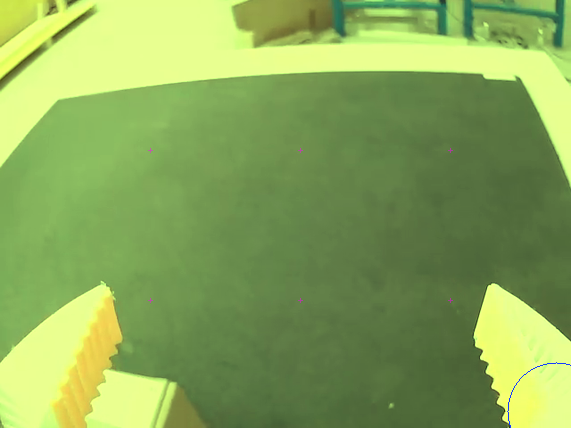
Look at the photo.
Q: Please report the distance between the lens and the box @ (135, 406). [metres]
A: Maybe 0.325 m.
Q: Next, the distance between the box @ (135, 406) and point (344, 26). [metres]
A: Estimated: 3.014 m.
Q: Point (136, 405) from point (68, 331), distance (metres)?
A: It comes to 0.248 m.
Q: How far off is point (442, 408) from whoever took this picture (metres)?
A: 0.386 m.
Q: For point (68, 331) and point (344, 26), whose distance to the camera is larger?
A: Point (344, 26).
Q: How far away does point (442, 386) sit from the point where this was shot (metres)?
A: The depth is 0.403 m.
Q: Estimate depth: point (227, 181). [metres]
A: 0.666 m or so.
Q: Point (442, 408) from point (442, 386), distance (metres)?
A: 0.023 m
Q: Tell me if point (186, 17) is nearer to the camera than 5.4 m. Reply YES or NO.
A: YES.
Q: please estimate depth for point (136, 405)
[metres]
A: Estimated at 0.326 m.
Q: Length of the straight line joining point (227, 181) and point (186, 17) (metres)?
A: Best guess: 3.543 m.
